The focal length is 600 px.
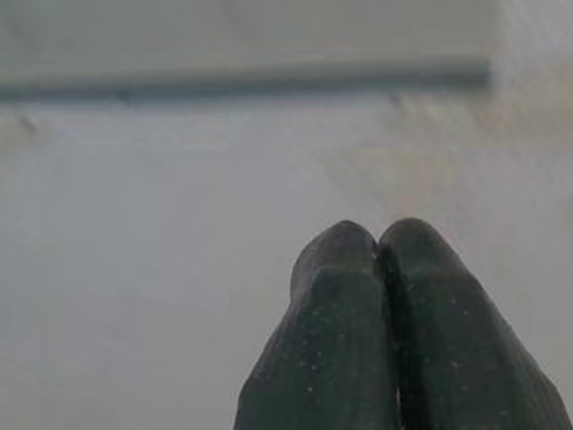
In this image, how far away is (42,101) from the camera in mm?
276

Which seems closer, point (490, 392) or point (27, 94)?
point (490, 392)

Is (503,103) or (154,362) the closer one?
(503,103)

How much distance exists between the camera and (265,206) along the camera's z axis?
26.7 centimetres

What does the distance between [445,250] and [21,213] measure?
0.274 metres

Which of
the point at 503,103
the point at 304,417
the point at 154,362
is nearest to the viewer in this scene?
the point at 304,417

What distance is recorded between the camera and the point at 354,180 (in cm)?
25.0

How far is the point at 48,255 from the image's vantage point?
0.316 metres

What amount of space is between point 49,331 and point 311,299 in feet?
0.989

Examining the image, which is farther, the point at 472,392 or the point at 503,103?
the point at 503,103

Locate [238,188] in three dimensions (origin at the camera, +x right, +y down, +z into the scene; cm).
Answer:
(-2.1, -1.2, 26.7)

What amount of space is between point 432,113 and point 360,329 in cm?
17.6

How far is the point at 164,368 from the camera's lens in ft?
1.071

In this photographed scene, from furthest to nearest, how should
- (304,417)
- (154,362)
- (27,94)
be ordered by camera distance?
(154,362), (27,94), (304,417)

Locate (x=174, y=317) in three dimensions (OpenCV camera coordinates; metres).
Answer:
(-0.056, 0.052, 0.309)

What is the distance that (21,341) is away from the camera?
1.146ft

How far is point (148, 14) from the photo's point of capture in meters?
0.243

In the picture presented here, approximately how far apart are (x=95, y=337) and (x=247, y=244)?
11.2cm

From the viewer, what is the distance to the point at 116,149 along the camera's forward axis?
0.907 ft

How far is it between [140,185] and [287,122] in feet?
0.258

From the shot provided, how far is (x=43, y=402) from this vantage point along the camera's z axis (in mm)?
366

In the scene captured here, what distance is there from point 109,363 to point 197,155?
0.460 feet

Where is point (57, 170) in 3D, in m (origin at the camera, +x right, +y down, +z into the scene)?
(-0.107, -0.021, 0.291)
